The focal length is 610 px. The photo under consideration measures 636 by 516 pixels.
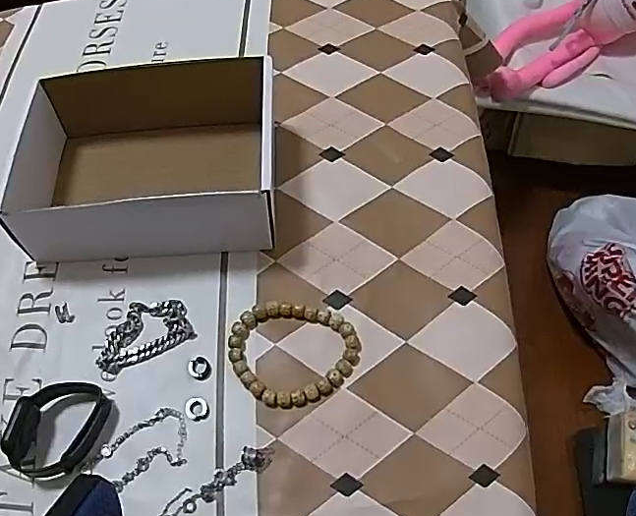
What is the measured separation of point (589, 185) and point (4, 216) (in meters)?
0.905

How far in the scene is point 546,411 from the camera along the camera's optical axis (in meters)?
0.795

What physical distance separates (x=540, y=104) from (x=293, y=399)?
64.5 centimetres

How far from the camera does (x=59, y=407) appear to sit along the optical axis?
361 mm

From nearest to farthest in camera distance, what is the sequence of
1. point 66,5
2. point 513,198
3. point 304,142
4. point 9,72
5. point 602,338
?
point 304,142 < point 9,72 < point 66,5 < point 602,338 < point 513,198

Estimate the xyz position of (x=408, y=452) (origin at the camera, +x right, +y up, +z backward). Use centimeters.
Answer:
(5.3, -11.7, -34.9)

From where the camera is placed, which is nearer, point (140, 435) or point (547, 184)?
point (140, 435)

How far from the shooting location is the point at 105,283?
404mm

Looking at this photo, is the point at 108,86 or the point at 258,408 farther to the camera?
the point at 108,86

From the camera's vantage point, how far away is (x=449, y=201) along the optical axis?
0.434m

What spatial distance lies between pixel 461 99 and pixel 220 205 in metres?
0.235

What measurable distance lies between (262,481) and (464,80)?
14.27 inches

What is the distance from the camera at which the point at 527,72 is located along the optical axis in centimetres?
80.8

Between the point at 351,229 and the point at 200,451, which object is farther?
the point at 351,229

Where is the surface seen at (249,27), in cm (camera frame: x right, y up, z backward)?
(-6.6, 21.2, -52.7)

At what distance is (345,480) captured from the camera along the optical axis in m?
0.341

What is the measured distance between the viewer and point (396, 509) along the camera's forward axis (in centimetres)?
33.2

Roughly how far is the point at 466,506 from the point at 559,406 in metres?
0.533

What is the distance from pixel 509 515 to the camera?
328 mm

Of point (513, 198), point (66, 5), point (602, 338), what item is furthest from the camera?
point (513, 198)

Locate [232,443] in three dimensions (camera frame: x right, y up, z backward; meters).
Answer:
(-0.053, -0.111, -0.352)

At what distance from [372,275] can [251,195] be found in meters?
0.102

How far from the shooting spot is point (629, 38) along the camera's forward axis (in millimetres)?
847
